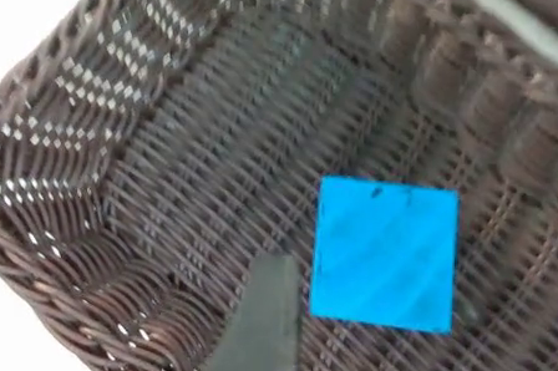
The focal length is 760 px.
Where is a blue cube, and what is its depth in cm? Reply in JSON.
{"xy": [384, 249], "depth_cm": 27.0}
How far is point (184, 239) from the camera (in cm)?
32.5
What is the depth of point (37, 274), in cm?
27.8
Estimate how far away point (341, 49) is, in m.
0.33
